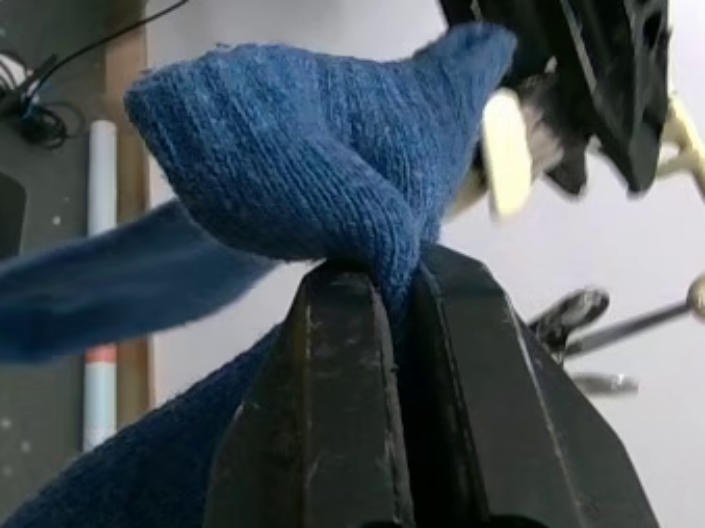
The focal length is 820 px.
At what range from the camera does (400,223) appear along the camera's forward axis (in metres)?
0.092

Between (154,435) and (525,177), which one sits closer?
(154,435)

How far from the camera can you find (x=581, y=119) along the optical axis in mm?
166

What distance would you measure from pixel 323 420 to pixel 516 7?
0.123 meters

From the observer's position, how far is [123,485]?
107mm

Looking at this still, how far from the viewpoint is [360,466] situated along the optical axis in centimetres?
6.3

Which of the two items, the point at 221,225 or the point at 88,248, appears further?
the point at 88,248

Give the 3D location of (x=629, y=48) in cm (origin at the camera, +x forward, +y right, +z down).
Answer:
(15.7, 5.4, -4.2)

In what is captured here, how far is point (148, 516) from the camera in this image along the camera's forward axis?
105 millimetres

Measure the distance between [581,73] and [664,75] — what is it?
0.023m

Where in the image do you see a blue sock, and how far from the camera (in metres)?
(298, 156), 0.093 metres

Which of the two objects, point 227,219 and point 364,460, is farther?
point 227,219

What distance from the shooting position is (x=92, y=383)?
1.172 m

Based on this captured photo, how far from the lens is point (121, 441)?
110 millimetres

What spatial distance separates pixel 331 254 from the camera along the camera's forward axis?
0.092 metres

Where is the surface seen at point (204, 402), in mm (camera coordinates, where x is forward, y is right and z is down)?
(109, -20, 18)
